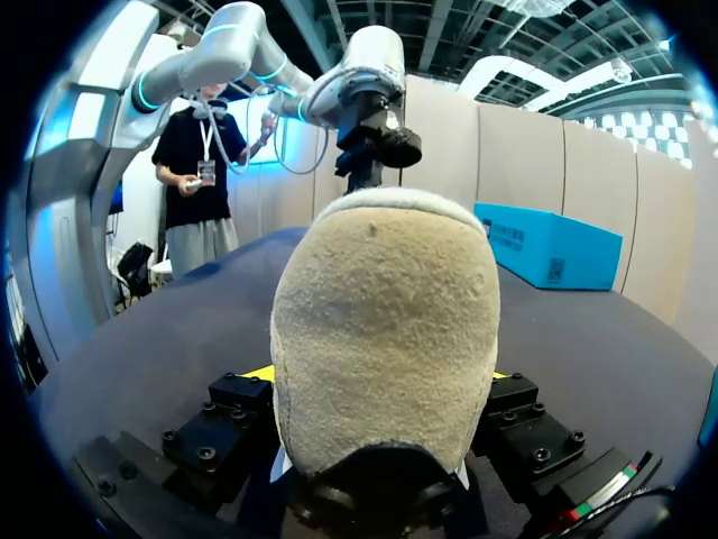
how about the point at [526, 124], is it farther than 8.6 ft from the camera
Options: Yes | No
No
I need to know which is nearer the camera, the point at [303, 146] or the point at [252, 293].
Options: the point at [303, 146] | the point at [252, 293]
the point at [252, 293]
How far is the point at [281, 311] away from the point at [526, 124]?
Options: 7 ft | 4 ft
7 ft
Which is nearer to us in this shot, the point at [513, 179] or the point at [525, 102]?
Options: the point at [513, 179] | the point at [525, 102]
the point at [513, 179]
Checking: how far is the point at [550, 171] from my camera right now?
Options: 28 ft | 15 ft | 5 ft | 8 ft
5 ft
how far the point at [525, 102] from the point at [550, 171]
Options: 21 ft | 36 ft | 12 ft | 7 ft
12 ft
